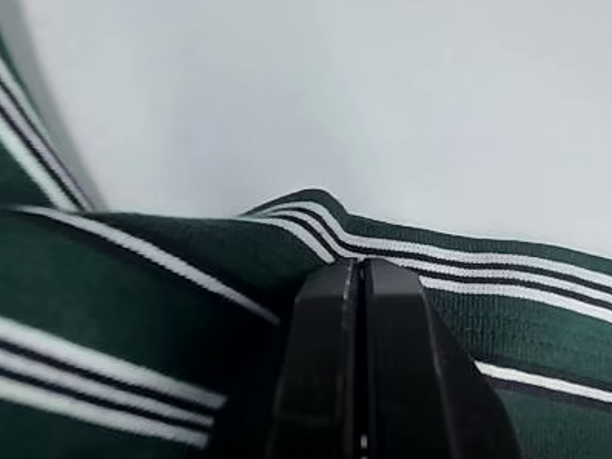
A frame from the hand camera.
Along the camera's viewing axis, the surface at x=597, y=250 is 10.9 centimetres out.
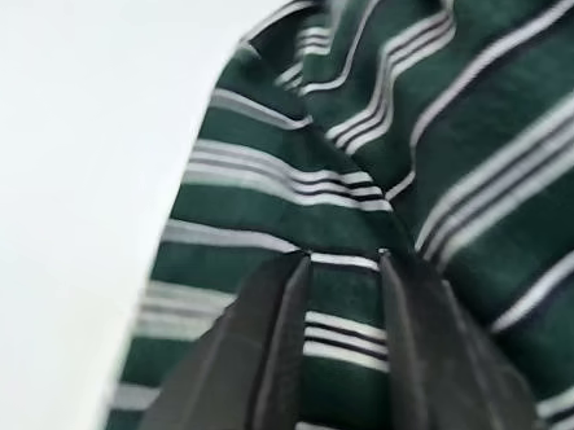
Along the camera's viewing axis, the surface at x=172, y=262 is 11.6 centimetres out.
